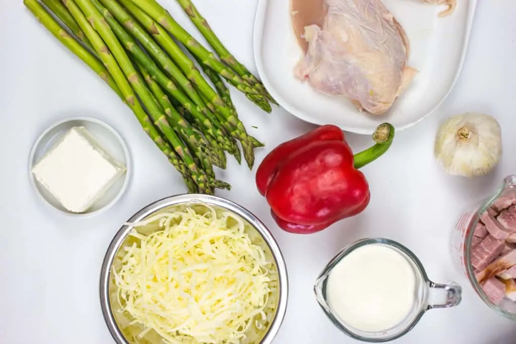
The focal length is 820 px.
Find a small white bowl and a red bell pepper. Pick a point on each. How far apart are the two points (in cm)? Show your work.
Small white bowl: at (106, 143), depth: about 72.1 cm
Red bell pepper: at (318, 179), depth: about 65.6 cm
Difference across the image: about 18.3 cm
Depth difference = 72.1 - 65.6 = 6.5 cm
Distance = sqrt(difference across the image^2 + depth difference^2) = sqrt(18.3^2 + 6.5^2) = 19.4 cm
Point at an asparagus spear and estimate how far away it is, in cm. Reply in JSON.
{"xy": [184, 131], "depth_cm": 69.0}
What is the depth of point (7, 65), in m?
0.725
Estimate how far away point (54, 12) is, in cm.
70.3
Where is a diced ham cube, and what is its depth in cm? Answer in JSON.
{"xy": [486, 252], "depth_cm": 67.5}
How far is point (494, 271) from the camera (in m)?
0.679
